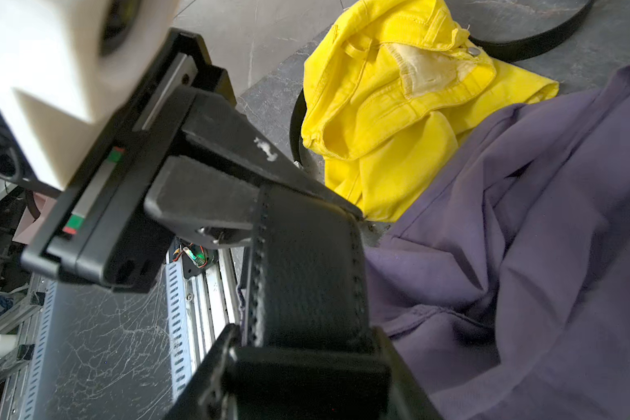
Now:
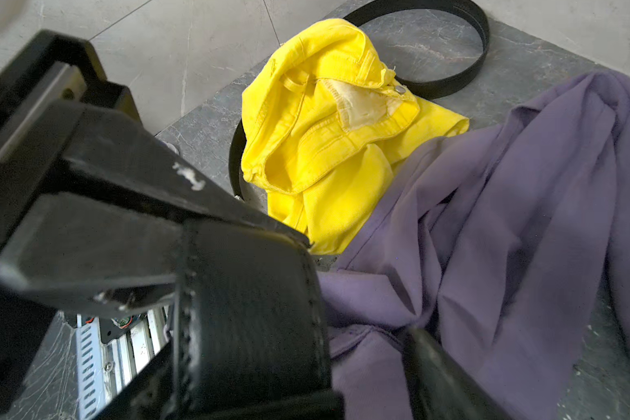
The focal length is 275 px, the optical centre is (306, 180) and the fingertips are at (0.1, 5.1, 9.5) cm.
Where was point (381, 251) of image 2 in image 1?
[440, 222]
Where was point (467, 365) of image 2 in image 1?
[532, 347]
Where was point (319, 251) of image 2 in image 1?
[372, 217]
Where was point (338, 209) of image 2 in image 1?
[394, 177]
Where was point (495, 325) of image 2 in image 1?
[567, 308]
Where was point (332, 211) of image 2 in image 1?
[388, 178]
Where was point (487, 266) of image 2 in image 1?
[564, 247]
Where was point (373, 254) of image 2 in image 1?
[430, 224]
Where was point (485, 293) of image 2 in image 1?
[560, 274]
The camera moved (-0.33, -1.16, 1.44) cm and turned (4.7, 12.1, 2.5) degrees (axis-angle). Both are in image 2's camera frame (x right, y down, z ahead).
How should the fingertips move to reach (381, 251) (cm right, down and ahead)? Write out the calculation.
Match in image 1: (440, 222)
Lens distortion: small, but non-square pixels can throw off triangulation
Estimated depth ≈ 33.3 cm
Right of the camera ≈ 9.2 cm
Down from the camera ≈ 7.9 cm
From the fingertips = (right, down, depth) - fingertips = (9.2, 7.9, 33.3) - (0.1, 5.1, 9.5) = (9.1, 2.8, 23.8) cm
Would the fingertips close on that exact spot? no
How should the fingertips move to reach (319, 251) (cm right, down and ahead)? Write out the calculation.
Match in image 1: (372, 217)
Lens distortion: small, but non-square pixels can throw off triangulation
Estimated depth ≈ 34.5 cm
Right of the camera ≈ 1.7 cm
Down from the camera ≈ 8.2 cm
From the fingertips = (right, down, depth) - fingertips = (1.7, 8.2, 34.5) - (0.1, 5.1, 9.5) = (1.6, 3.1, 25.0) cm
Would the fingertips close on that exact spot? no
